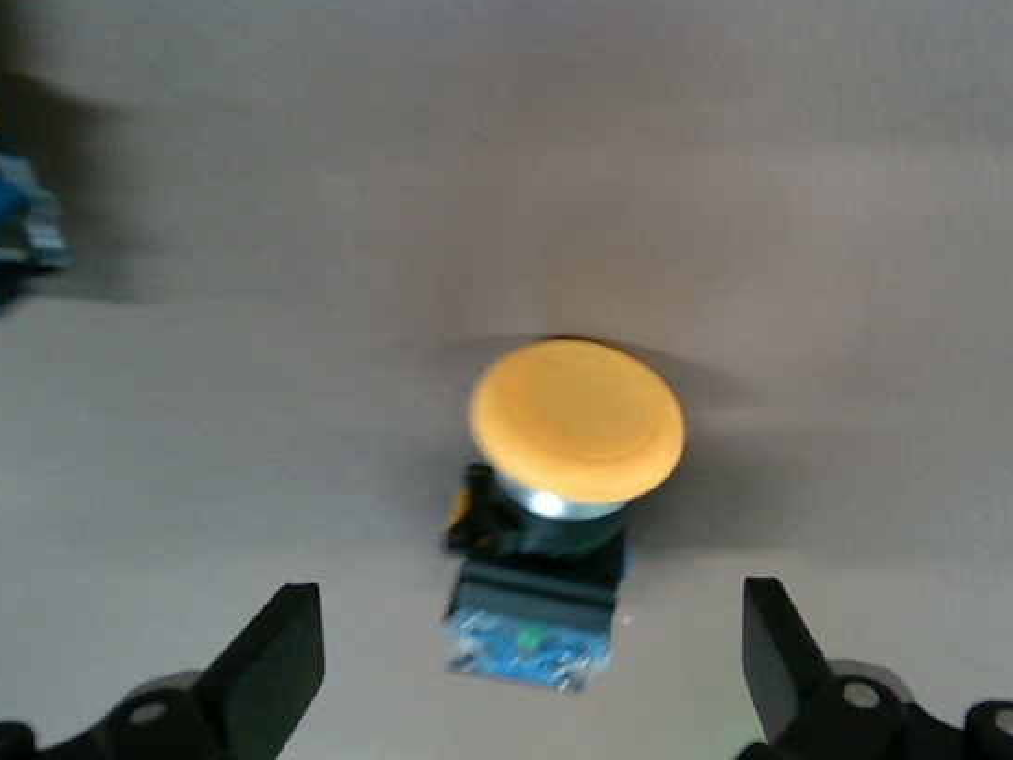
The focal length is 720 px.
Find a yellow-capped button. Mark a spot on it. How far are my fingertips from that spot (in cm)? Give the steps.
Where the fingertips would meet: at (537, 595), depth: about 16.4 cm
Yellow-capped button: at (573, 418), depth: about 12.7 cm
Forward = object depth - fingertip depth = 12.7 - 16.4 = -3.7 cm
Right of the fingertips: about 0.9 cm
Down from the fingertips: about -4.6 cm
Total distance = sqrt(forward^2 + right^2 + down^2) = sqrt((-3.7)^2 + 0.9^2 + (-4.6)^2) = 6.0 cm
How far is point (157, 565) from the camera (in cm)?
19.0
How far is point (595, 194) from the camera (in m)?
0.13
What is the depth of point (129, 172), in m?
0.13
